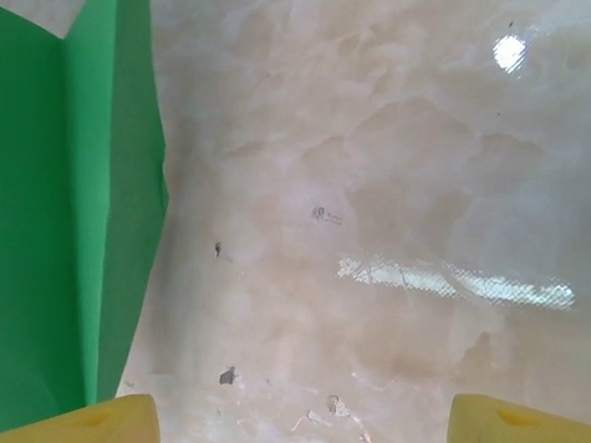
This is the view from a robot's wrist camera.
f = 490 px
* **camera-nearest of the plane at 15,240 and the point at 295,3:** the plane at 15,240
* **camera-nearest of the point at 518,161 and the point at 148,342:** the point at 518,161
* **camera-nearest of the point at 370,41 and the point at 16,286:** the point at 16,286
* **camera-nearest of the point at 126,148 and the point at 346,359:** the point at 126,148
